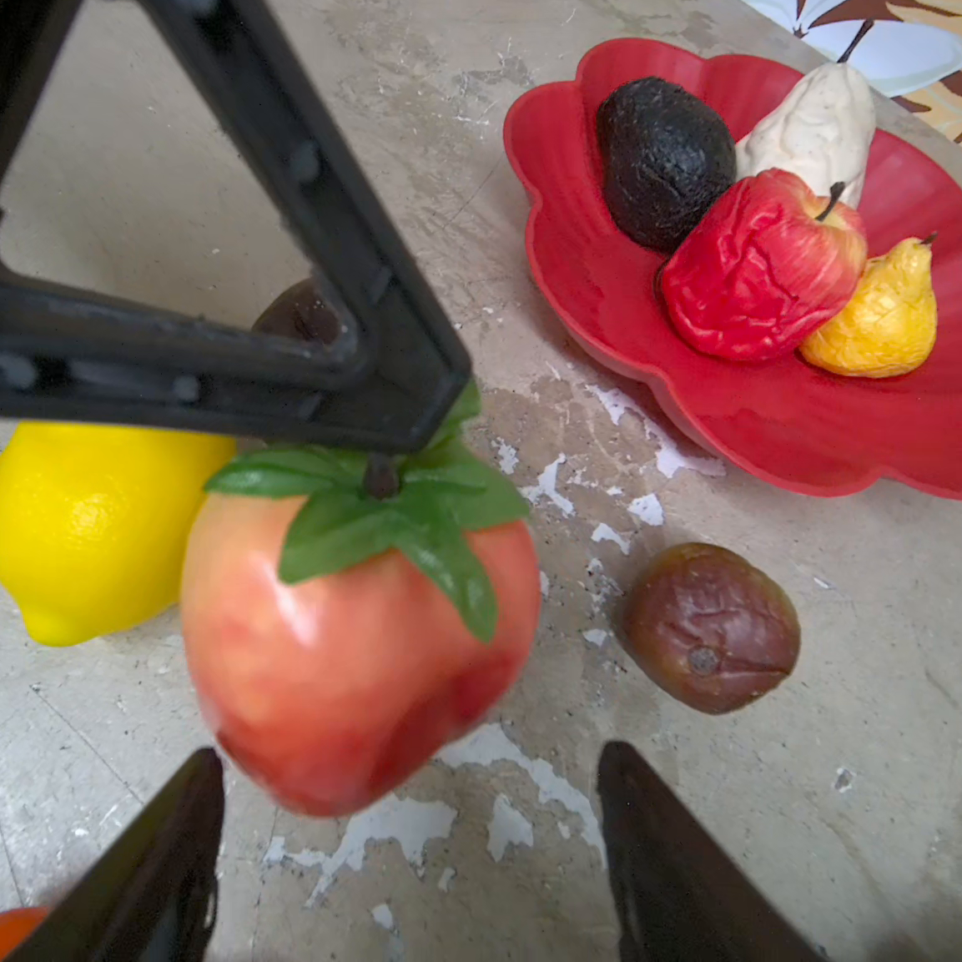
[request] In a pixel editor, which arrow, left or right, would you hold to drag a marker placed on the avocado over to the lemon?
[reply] left
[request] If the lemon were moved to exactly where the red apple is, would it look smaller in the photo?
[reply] yes
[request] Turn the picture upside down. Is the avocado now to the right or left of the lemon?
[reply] left
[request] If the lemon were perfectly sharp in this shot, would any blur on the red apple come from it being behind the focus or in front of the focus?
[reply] behind the focus
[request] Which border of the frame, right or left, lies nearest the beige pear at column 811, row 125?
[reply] right
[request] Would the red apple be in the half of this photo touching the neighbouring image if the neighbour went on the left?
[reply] no
